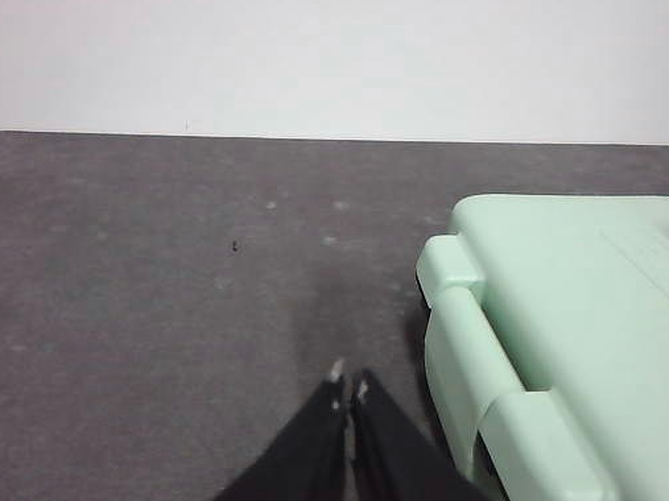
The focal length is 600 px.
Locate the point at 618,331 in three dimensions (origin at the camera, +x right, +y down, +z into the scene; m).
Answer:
(0.112, 0.032, 0.235)

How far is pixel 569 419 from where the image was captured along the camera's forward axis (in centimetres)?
20.1

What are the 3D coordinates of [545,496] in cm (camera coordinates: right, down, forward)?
(6.4, 7.4, 18.1)

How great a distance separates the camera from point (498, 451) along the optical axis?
208 mm

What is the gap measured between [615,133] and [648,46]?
0.11 m

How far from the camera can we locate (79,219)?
1.618 feet

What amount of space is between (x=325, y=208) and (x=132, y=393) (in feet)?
0.88

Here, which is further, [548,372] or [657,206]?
[657,206]

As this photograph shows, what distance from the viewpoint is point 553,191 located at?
607mm

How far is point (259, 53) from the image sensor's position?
0.67 m

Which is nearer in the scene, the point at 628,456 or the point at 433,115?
the point at 628,456

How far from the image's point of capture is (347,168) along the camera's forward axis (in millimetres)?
634

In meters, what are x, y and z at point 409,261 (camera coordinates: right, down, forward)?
(0.058, 0.009, 0.460)

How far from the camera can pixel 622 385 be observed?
207mm

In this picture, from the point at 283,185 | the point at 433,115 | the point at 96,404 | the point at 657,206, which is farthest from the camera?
the point at 433,115

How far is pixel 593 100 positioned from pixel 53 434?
2.265 feet

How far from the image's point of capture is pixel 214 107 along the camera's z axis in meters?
0.69

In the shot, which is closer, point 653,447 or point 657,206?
point 653,447

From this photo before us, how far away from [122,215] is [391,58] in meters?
0.36

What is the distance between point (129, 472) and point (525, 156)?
1.881ft

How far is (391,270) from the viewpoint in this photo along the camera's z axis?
0.45 m

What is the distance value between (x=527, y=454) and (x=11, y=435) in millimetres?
235

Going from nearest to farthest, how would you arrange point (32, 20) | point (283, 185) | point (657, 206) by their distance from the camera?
1. point (657, 206)
2. point (283, 185)
3. point (32, 20)
